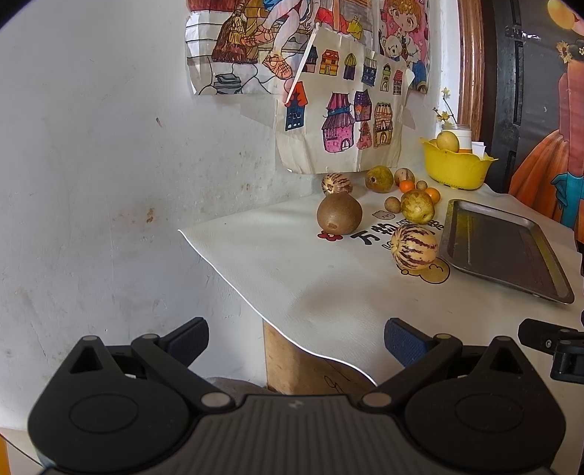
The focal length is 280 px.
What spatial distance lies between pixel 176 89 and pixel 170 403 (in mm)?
349

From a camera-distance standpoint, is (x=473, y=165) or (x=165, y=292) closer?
(x=165, y=292)

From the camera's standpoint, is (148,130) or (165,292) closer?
(148,130)

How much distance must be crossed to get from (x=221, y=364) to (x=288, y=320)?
14.65 inches

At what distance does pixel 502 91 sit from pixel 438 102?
33.3 cm

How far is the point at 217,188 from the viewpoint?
0.384m

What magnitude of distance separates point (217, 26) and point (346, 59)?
0.806 feet

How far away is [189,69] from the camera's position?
0.283m

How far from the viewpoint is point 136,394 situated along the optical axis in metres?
0.051

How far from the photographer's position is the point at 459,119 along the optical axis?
0.658 m

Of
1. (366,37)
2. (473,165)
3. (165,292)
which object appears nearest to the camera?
(165,292)

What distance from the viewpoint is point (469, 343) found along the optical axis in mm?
186

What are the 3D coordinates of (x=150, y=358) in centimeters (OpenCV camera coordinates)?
(-4.4, 3.6, 7.0)

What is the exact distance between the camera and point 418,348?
0.328 feet

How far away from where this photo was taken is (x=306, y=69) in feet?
1.252

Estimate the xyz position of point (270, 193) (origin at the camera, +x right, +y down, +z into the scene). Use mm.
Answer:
(-35, -71, 447)

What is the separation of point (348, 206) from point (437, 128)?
22.50 inches

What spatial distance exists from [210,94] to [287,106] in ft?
0.423

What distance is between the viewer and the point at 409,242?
0.857 ft

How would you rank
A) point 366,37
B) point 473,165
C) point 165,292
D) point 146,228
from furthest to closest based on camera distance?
point 473,165 > point 366,37 > point 165,292 > point 146,228

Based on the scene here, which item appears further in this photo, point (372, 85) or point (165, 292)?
point (372, 85)

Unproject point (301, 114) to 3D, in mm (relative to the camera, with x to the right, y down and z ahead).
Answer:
(15, -201, 420)

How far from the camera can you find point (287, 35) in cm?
34.2
